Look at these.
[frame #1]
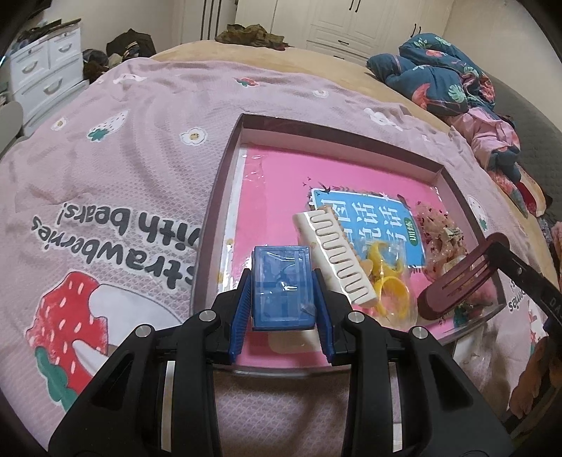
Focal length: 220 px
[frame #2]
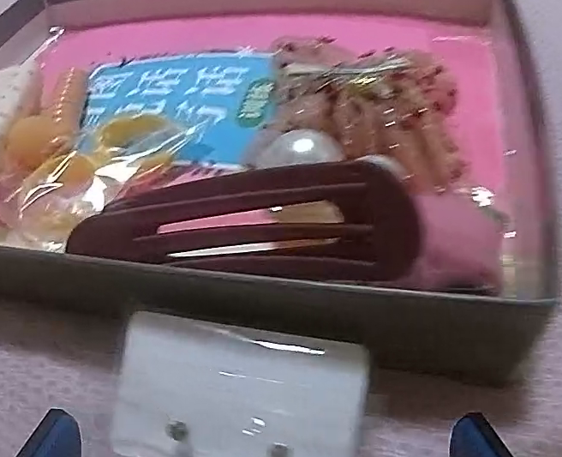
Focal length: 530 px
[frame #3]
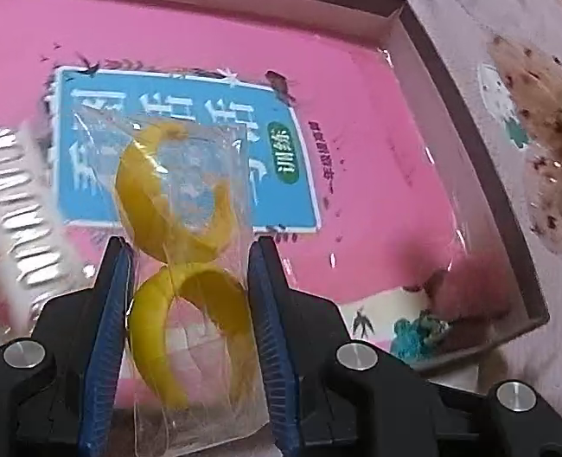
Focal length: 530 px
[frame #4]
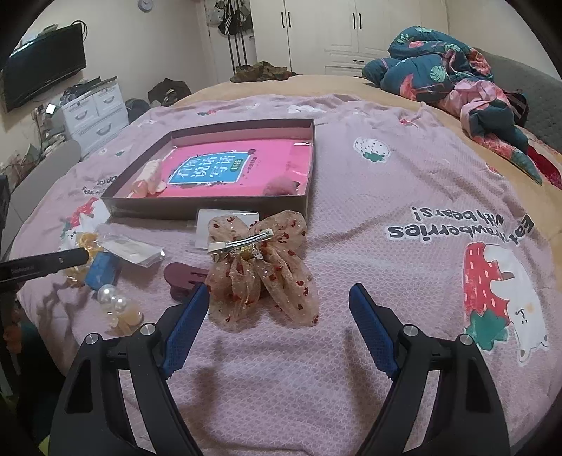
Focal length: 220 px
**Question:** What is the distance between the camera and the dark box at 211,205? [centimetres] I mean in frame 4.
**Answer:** Looks like 21.0cm.

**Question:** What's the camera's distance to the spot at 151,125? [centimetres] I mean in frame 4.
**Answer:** 57.6cm from the camera.

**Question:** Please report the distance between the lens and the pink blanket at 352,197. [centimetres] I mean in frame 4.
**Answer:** Approximately 23.3cm.

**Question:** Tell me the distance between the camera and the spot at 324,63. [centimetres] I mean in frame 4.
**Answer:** The spot at 324,63 sits about 189.3cm away.

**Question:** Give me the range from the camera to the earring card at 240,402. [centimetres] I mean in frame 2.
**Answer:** 12.4cm or so.

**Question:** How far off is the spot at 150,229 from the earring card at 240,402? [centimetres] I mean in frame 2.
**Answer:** approx 6.0cm

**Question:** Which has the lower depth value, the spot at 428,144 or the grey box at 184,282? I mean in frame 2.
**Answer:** The grey box at 184,282 is closest.

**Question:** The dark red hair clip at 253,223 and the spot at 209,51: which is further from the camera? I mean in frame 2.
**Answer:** The spot at 209,51.

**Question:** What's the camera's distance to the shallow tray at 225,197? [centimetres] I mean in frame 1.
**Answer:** Roughly 16.8cm.

